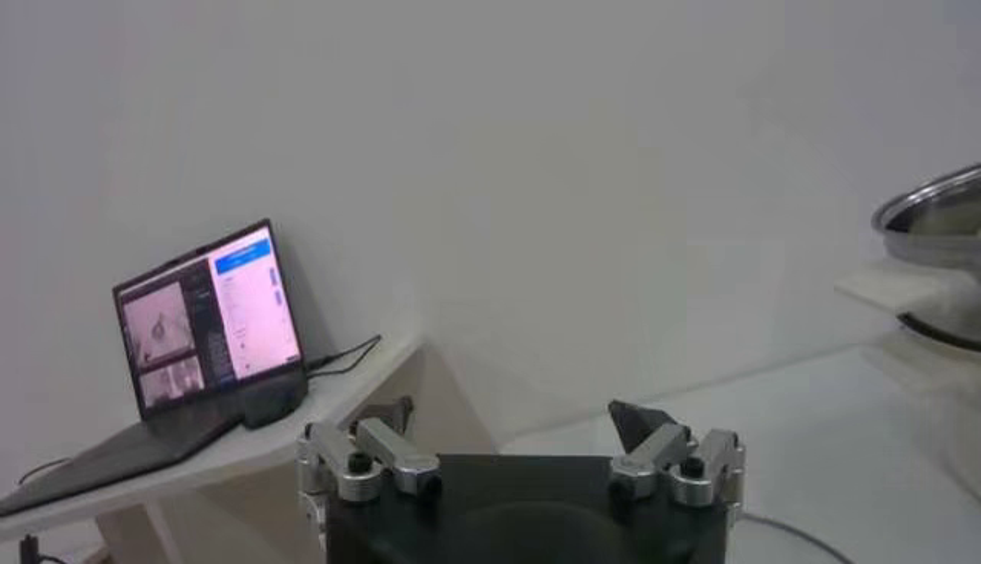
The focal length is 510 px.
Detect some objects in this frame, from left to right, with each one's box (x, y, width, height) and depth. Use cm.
black laptop: [0, 219, 303, 297], 80.2 cm
metal pan: [872, 162, 109, 114], 41.7 cm
black cable: [897, 313, 84, 39], 36.2 cm

